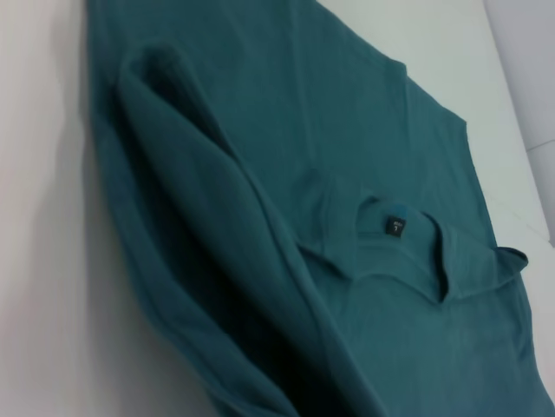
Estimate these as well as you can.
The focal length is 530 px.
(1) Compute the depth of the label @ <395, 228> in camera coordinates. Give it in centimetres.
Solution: The depth is 43.7 centimetres.
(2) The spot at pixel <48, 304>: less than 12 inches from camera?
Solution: yes
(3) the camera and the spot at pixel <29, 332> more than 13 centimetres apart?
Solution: yes
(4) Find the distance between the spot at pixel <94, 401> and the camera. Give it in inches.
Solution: Depth: 8.0 inches.
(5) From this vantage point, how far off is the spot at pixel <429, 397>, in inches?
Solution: Around 15.4 inches.
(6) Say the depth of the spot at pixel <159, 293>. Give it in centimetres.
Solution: Roughly 23.3 centimetres.
